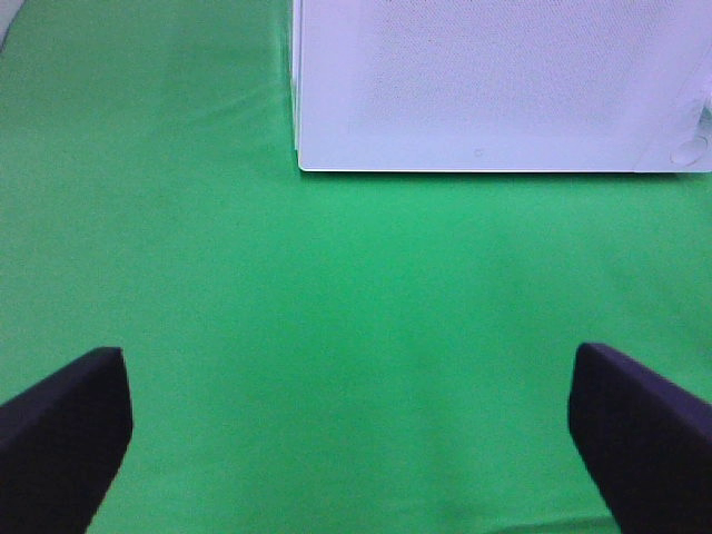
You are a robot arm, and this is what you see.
<question>Estimate the camera's range to pixel (543,405). Report lengths in mm. Number only.</question>
<answer>382</answer>
<question>Which one is deeper in the image, pixel (403,87) or pixel (45,504)?</question>
<answer>pixel (403,87)</answer>
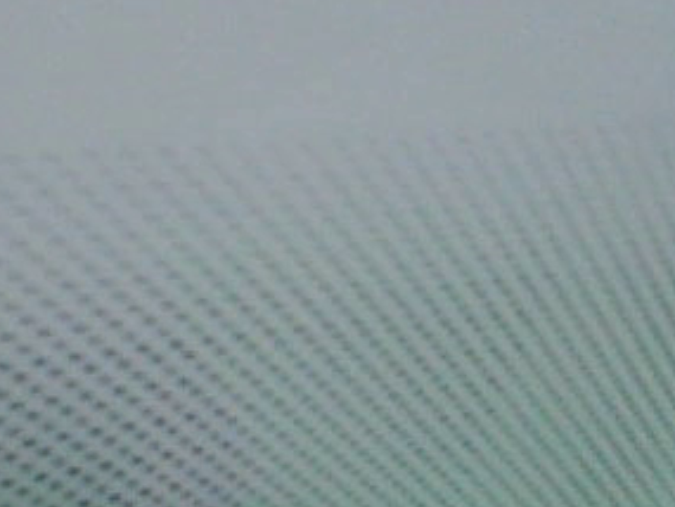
<question>Estimate the camera's range to pixel (252,86). Report lengths in mm. Number only.</question>
<answer>113</answer>
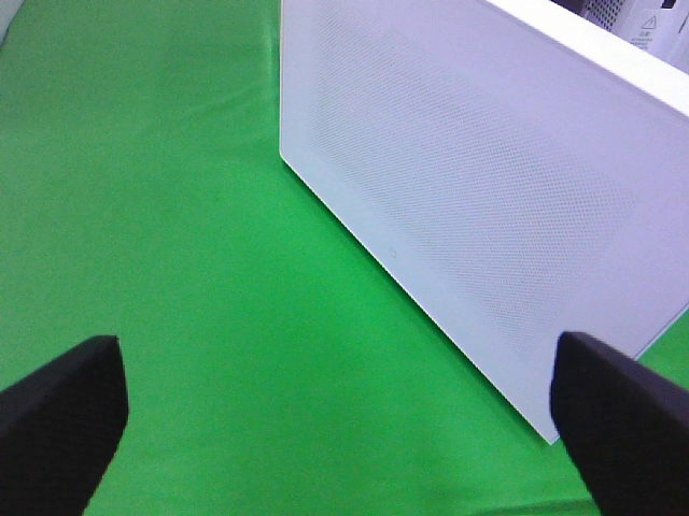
<question>Estimate the camera's range to pixel (311,433). Report lengths in mm. Number only.</question>
<answer>354</answer>
